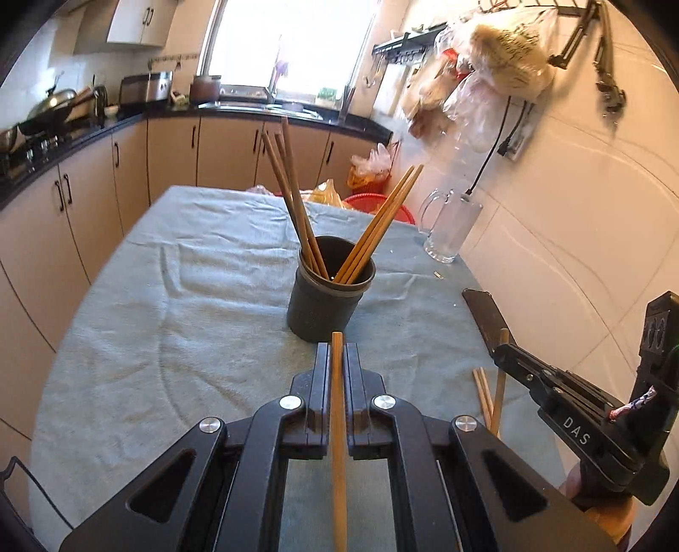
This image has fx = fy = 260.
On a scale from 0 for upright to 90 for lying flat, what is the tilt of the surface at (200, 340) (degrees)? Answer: 90
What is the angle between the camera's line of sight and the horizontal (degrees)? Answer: 38
